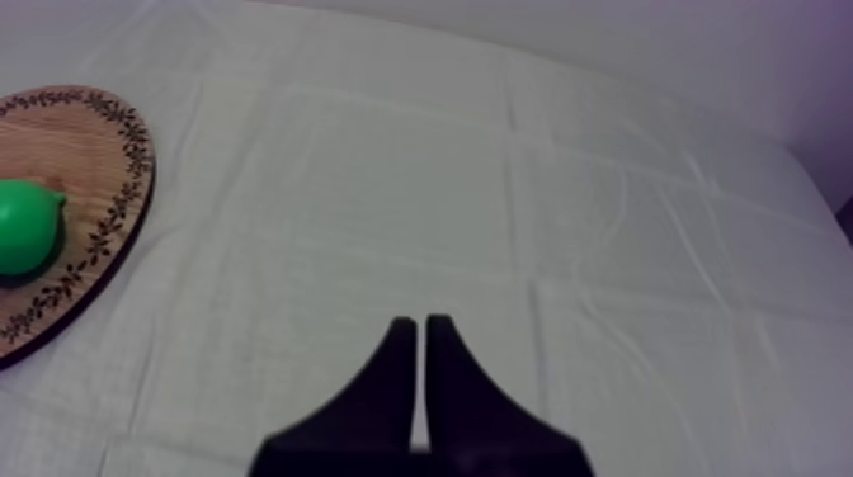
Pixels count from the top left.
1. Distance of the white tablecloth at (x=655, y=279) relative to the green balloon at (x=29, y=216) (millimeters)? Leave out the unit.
475
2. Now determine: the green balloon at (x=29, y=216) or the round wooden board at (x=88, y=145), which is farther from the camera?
round wooden board
